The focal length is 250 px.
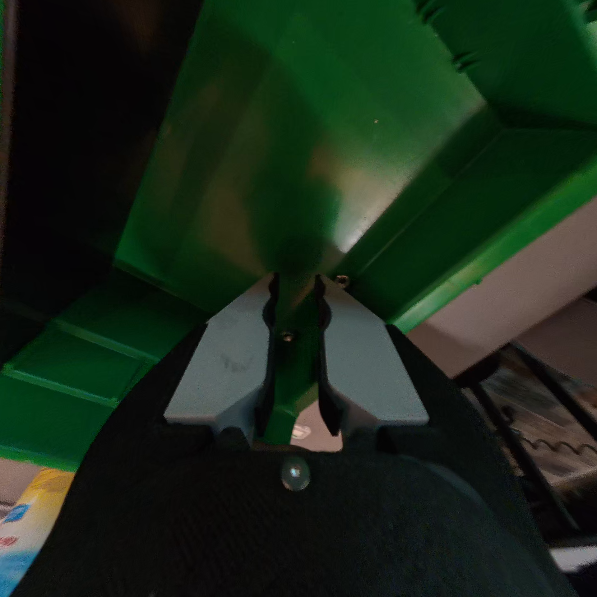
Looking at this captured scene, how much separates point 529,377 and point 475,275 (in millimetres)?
1912

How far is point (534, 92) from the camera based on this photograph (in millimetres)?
90

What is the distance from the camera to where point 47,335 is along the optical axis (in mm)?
116

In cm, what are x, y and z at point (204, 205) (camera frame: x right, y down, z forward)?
(-5.2, -5.1, 13.8)

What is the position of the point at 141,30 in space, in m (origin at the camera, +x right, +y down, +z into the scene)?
(-0.045, -0.077, 0.072)

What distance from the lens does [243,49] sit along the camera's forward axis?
102mm

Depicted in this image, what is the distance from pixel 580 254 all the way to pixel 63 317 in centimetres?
29.9

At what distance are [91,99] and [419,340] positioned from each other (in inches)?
8.83

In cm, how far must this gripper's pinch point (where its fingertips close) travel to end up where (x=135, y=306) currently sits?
9.9

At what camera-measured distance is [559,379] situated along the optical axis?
1442 millimetres

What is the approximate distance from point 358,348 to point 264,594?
60mm

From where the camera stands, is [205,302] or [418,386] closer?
[418,386]

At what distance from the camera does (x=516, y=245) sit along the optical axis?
3.95 inches

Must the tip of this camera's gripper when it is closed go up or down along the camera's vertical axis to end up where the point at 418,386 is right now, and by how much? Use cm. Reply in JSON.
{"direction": "down", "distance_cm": 4.0}

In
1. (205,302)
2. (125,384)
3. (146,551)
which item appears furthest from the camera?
(205,302)

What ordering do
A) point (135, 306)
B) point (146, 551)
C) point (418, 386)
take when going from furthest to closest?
point (135, 306)
point (418, 386)
point (146, 551)

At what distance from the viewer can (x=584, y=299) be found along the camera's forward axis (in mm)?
261

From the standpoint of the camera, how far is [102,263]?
140mm

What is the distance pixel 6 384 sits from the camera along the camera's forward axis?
9.9 centimetres

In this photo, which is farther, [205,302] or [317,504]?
[205,302]

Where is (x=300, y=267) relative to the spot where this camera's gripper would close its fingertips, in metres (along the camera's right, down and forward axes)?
(0.002, -0.006, 0.008)

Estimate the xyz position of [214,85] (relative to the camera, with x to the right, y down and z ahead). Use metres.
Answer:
(-0.036, -0.092, 0.108)

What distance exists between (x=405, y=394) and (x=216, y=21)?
0.491ft

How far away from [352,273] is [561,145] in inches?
4.02

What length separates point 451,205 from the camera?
12.5cm

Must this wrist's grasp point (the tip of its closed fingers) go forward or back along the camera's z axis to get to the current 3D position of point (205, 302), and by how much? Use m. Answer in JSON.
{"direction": "forward", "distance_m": 0.024}

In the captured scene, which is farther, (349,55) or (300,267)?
(300,267)
